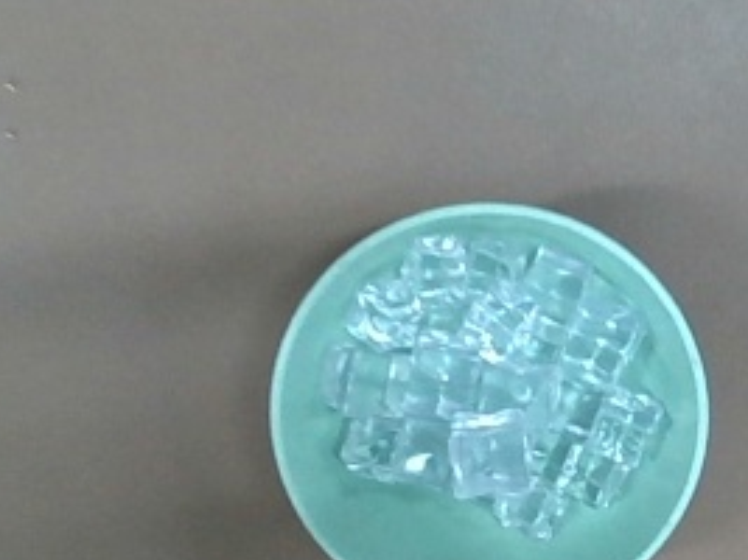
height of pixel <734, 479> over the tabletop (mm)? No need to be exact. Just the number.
0
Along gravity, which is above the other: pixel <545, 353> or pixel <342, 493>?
pixel <342, 493>
